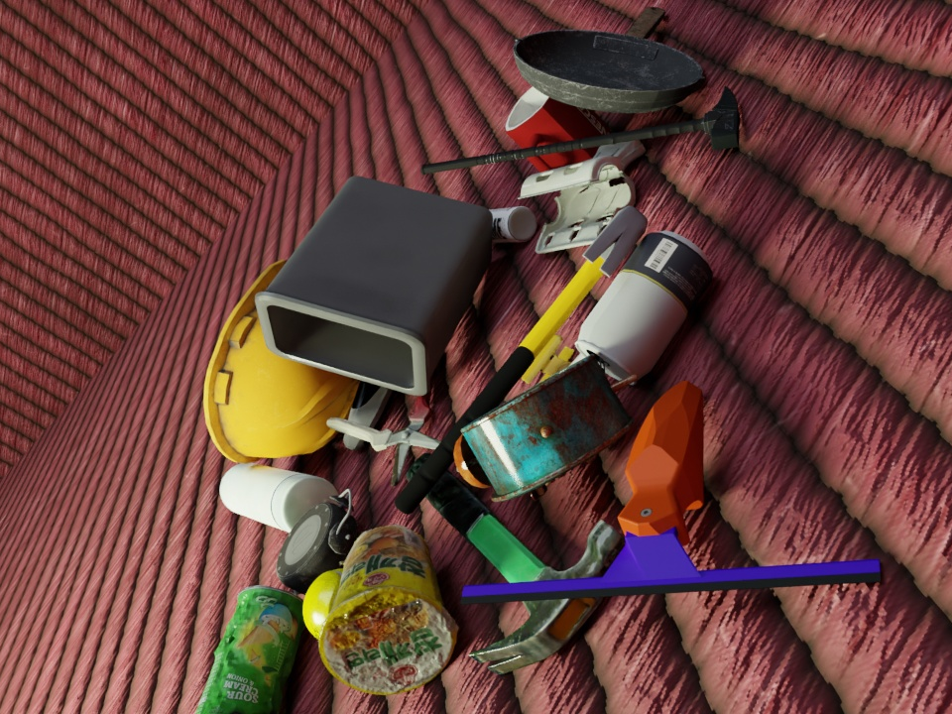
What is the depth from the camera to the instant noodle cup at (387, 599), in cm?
71.1
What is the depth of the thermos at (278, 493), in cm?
104.8
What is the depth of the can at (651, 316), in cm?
72.0
